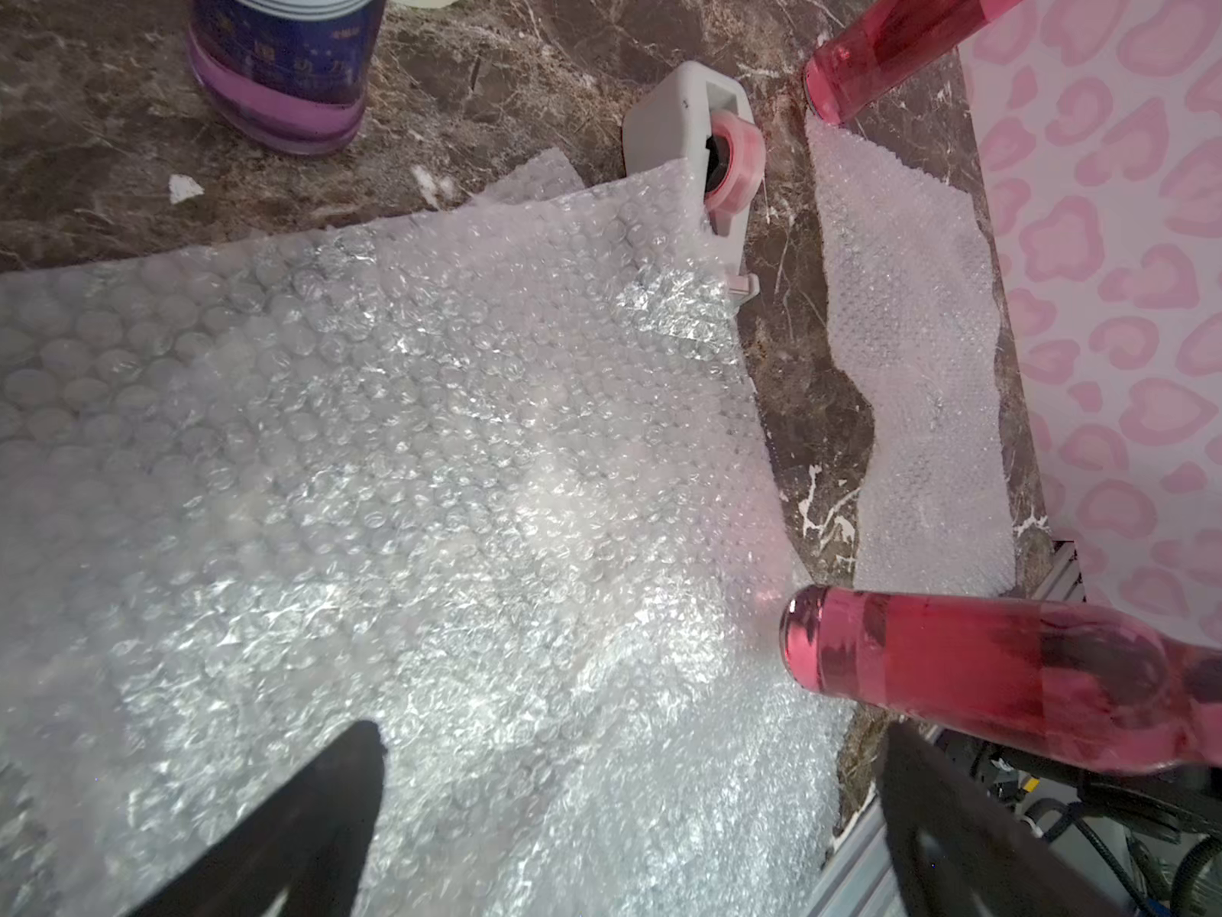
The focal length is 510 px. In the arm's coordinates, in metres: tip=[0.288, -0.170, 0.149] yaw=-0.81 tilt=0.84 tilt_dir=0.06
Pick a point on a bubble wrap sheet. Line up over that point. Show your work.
Bubble wrap sheet: at (311, 482)
Going straight down, the gripper lands at: (430, 633)
Error right in the image ≈ -0.044 m
Error up in the image ≈ 0.055 m
Image right, in the arm's axes = (cos(yaw), sin(yaw)) = (cos(-0.81), sin(-0.81)) = (0.689, -0.724)
Image up, in the arm's axes = (-sin(yaw), cos(yaw)) = (0.724, 0.689)
Move = error right × image right + error up × image up = -0.044 × (0.689, -0.724) + 0.055 × (0.724, 0.689) = (0.010, 0.070) m
Goal = tip + move = (0.288, -0.170) + (0.010, 0.070) = (0.298, -0.100) m
Length of the move = √(0.010² + 0.070²) = 0.071 m
Lined up already (within 0.02 m)? 0.071 ≥ 0.02, so no
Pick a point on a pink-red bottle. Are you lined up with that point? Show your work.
Pink-red bottle: at (1059, 679)
Going straight down, the gripper lands at: (430, 633)
Error right in the image ≈ 0.172 m
Error up in the image ≈ -0.012 m
Image right, in the arm's axes = (cos(yaw), sin(yaw)) = (cos(-0.81), sin(-0.81)) = (0.689, -0.724)
Image up, in the arm's axes = (-sin(yaw), cos(yaw)) = (0.724, 0.689)
Move = error right × image right + error up × image up = 0.172 × (0.689, -0.724) + (-0.012) × (0.724, 0.689) = (0.110, -0.133) m
Goal = tip + move = (0.288, -0.170) + (0.110, -0.133) = (0.398, -0.303) m
Length of the move = √(0.110² + (-0.133)²) = 0.173 m
Lined up (within 0.02 m)? 0.173 ≥ 0.02, so no
